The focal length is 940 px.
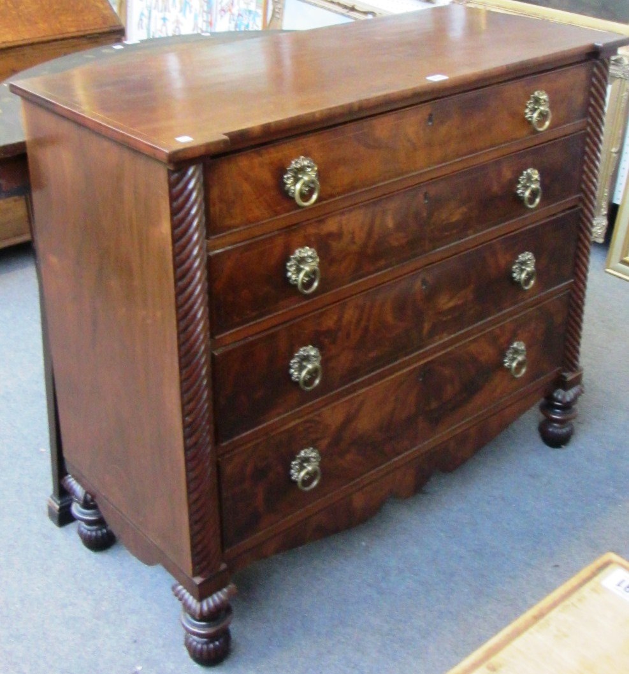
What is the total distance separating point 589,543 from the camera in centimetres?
210

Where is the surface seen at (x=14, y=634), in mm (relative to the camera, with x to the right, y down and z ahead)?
(-594, 589, 1856)

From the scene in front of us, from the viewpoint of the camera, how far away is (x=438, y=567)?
6.68 ft

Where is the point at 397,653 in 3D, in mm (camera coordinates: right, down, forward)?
(161, 616, 1819)

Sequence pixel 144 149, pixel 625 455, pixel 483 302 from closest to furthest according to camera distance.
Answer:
pixel 144 149 → pixel 483 302 → pixel 625 455

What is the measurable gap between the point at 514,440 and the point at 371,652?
2.75ft

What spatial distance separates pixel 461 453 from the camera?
2152 millimetres

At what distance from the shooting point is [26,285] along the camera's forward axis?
3.24m

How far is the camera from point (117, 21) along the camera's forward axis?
142 inches

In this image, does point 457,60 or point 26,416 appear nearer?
point 457,60

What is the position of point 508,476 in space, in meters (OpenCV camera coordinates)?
(0.48, 0.35, 2.33)

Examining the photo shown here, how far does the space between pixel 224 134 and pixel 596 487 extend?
138 centimetres

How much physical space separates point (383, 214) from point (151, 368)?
0.50 meters

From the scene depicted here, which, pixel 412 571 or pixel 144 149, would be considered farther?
pixel 412 571

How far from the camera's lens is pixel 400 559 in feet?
6.77

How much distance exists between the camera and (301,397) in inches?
67.5

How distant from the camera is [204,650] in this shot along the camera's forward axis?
5.74 ft

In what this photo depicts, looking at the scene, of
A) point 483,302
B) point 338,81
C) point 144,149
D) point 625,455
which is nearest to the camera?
point 144,149

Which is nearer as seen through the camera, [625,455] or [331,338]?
[331,338]

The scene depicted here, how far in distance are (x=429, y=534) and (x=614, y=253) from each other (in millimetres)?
1551

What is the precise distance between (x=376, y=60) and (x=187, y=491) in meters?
0.89

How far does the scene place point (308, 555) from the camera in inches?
81.7

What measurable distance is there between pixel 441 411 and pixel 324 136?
757 mm
